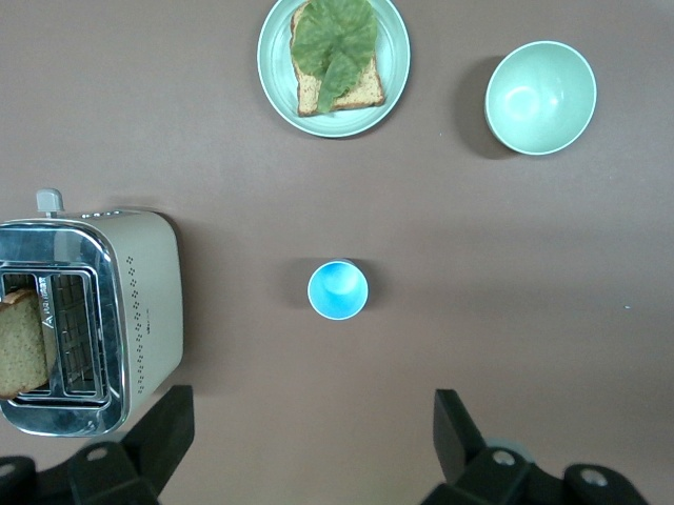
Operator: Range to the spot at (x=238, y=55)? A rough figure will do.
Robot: 55 centimetres.
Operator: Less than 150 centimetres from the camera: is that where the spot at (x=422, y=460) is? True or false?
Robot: True.
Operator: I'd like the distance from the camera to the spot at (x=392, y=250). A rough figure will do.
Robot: 60 centimetres.
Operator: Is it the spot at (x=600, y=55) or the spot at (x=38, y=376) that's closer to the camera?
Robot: The spot at (x=38, y=376).
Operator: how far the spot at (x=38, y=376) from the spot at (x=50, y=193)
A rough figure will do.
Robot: 21 centimetres.
